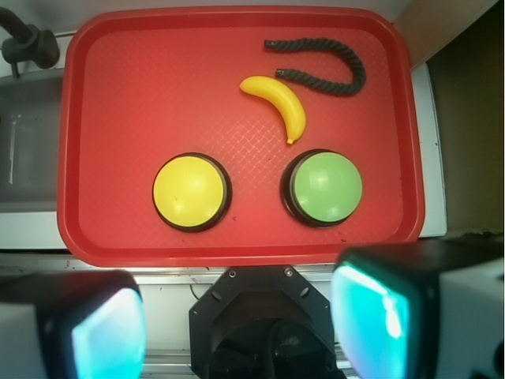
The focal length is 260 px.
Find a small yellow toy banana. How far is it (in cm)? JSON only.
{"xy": [263, 87], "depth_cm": 28.2}
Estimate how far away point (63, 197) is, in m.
0.28
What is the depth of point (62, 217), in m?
0.28
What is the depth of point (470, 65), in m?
0.25
